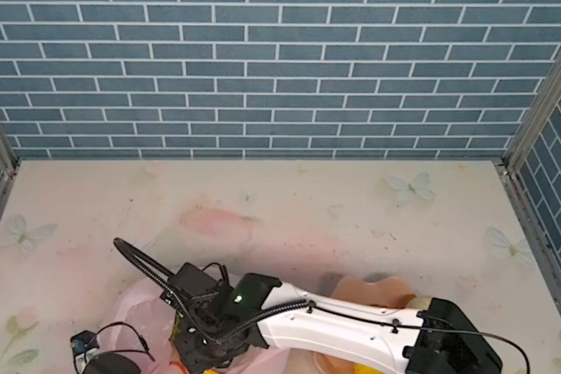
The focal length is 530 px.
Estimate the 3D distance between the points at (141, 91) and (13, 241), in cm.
40.7
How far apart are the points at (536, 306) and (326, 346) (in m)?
0.64
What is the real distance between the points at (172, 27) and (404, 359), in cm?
75.6
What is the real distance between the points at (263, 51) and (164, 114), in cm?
27.1
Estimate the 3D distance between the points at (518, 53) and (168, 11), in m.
0.69
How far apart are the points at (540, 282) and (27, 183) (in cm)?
111.0
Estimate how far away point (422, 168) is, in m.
1.24
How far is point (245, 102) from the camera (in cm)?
114.5
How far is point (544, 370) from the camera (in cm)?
94.3
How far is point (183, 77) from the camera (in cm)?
109.6
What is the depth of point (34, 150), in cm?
125.0
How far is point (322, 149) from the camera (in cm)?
125.4
